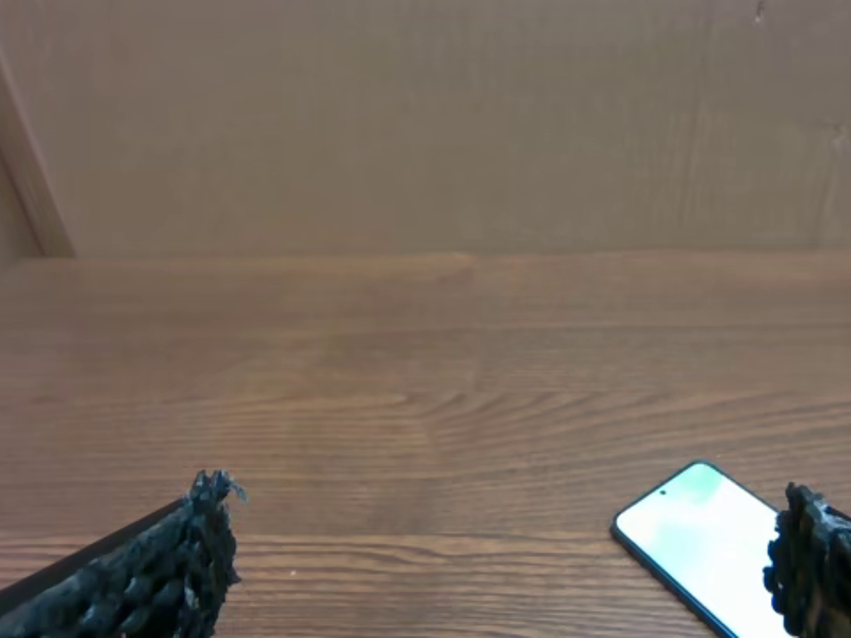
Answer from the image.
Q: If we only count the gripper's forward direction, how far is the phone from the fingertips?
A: Roughly 14.3 centimetres
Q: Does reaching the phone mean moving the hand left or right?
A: Right
